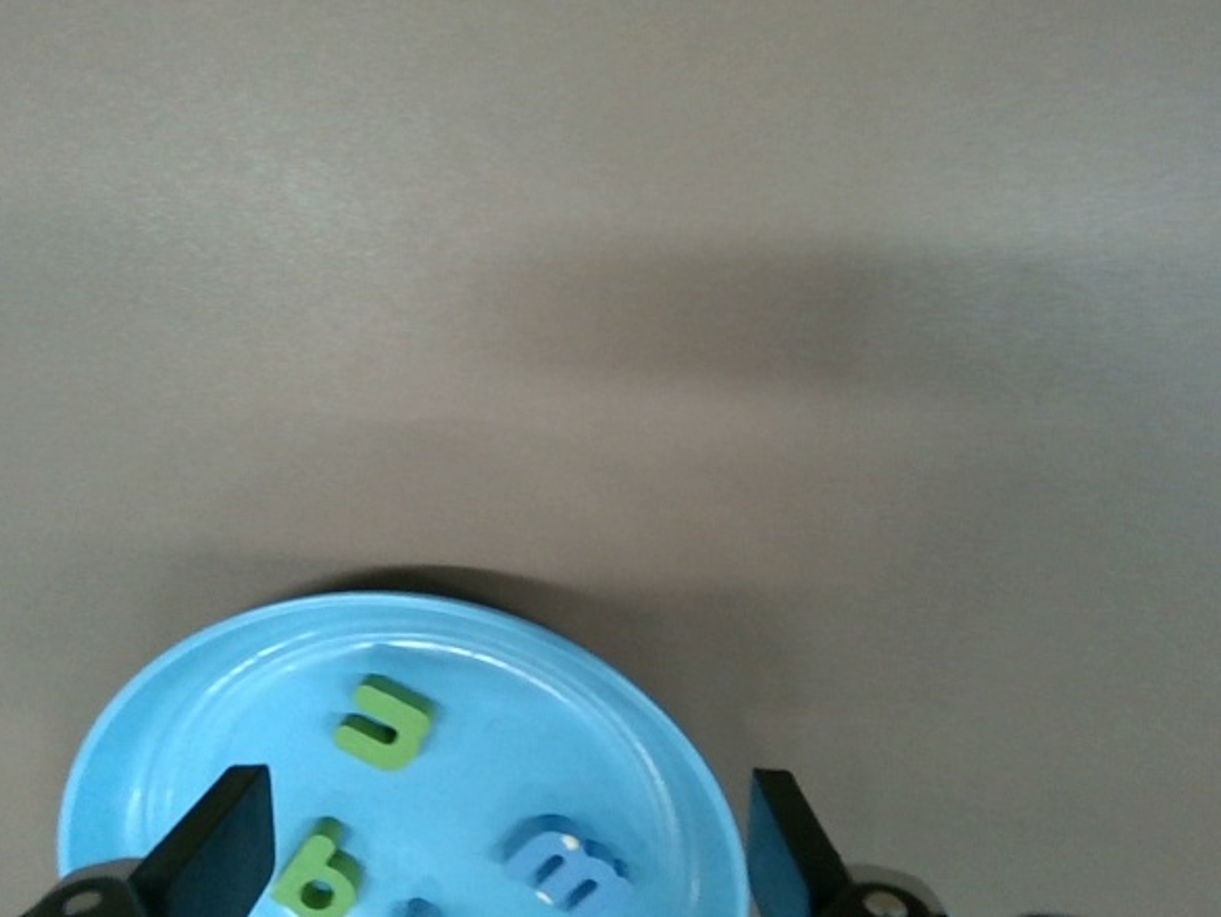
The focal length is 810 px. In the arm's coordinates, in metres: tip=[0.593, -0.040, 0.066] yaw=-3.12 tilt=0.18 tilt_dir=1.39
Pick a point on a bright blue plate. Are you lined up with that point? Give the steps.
Bright blue plate: pixel (513, 678)
Where the gripper would land: (532, 669)
Offset right in the picture ≈ -0.005 m
Offset up in the picture ≈ -0.004 m
Picture right, in the arm's axes = (cos(yaw), sin(yaw)) = (cos(-3.12), sin(-3.12)) = (-1.000, -0.022)
Picture up, in the arm's axes = (-sin(yaw), cos(yaw)) = (0.022, -1.000)
Move = offset right * picture right + offset up * picture up = -0.005 * (-1.000, -0.022) + (-0.004) * (0.022, -1.000) = (0.005, 0.004) m
Target = tip + move = (0.593, -0.040) + (0.005, 0.004) = (0.598, -0.036) m
Length of the move = sqrt(0.005^2 + 0.004^2) = 0.006 m
Lined up (within 0.02 m)? 0.006 < 0.02, so yes
